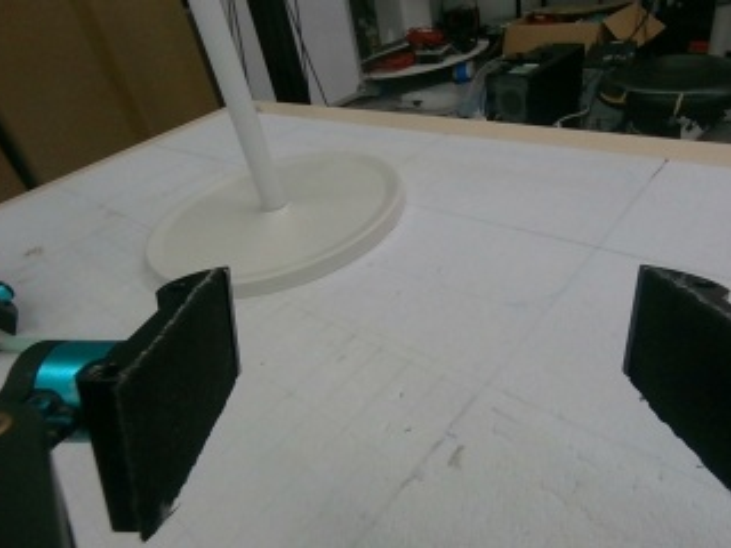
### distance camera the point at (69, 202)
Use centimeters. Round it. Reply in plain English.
From the viewpoint of this photo, the point at (69, 202) is 54cm away.

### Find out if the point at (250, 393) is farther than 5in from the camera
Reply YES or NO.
YES

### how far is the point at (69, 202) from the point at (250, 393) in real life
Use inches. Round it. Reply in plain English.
The direct distance between the point at (250, 393) and the point at (69, 202) works out to 16in.

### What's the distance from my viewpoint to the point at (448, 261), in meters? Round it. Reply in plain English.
The point at (448, 261) appears at a camera distance of 0.30m.

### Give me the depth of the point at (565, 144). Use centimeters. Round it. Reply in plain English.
Along the camera's viewing axis, the point at (565, 144) is 41cm out.

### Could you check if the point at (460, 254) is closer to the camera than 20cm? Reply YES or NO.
NO

